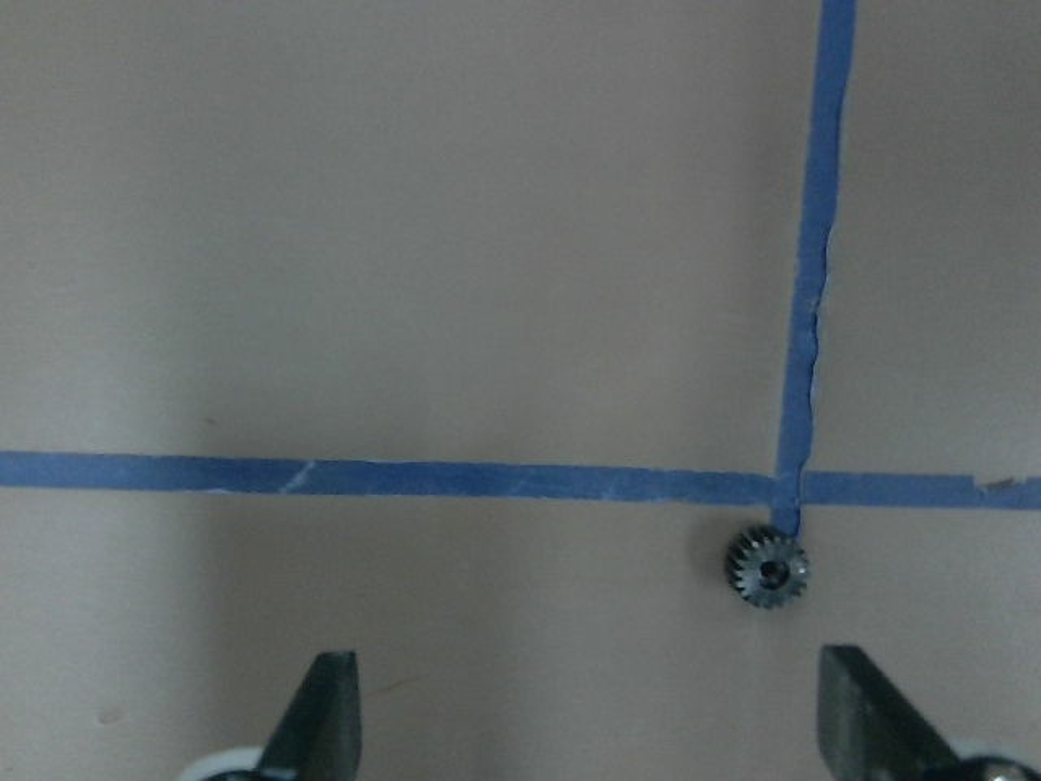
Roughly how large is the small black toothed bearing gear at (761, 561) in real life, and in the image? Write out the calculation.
Physical size ≈ 2.5 cm
Opposite edges: (736, 536), (796, 596)
Apparent size = √((796 − 736)² + (596 − 536)²) = 85 px
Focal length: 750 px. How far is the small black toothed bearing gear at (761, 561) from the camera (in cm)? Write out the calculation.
Depth = focal length × physical size ÷ apparent size = 750 × 2.5 ÷ 85 = 22.1 cm
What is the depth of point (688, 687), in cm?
22.5
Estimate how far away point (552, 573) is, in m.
0.219
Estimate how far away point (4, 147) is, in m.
0.198
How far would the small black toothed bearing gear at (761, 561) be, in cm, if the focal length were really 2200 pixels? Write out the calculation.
Depth = focal length × physical size ÷ apparent size = 2200 × 2.5 ÷ 85 = 64.7 cm
